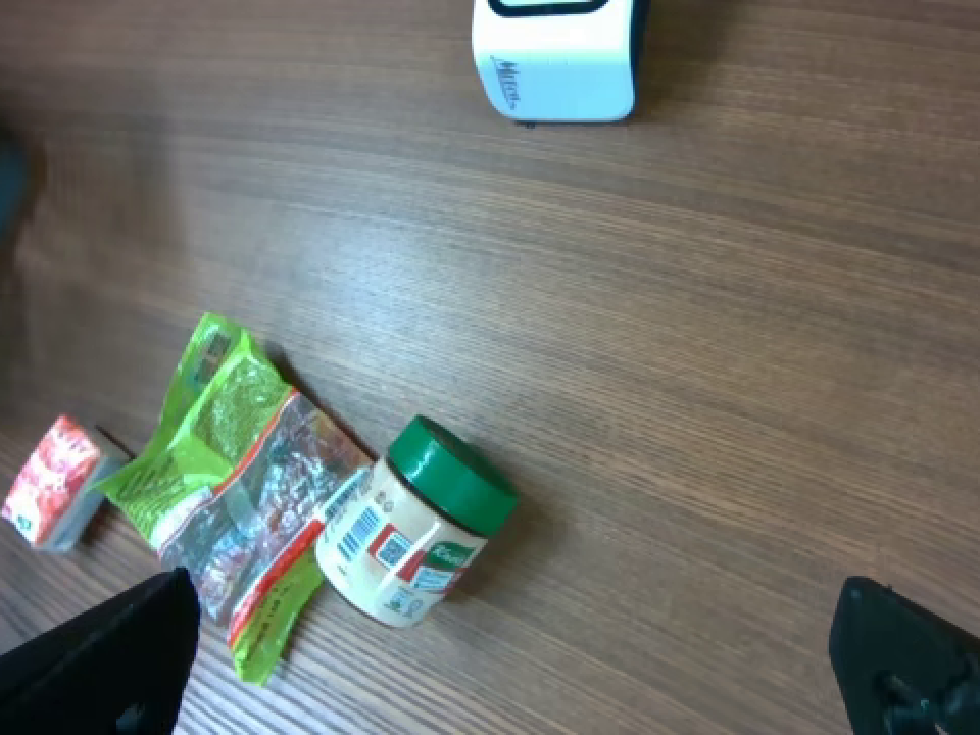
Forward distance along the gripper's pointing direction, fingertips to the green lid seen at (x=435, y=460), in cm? 18.1 cm
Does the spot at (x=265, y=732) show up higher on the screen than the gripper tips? Nope
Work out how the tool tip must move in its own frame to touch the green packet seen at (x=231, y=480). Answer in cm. Left by 16.6 cm; down by 15.0 cm; forward by 24.9 cm
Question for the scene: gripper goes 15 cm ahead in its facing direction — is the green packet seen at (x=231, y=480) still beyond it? Yep
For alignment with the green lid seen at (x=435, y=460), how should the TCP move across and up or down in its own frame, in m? Left by 0.036 m; down by 0.091 m
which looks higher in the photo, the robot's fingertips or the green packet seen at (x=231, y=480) The green packet seen at (x=231, y=480)
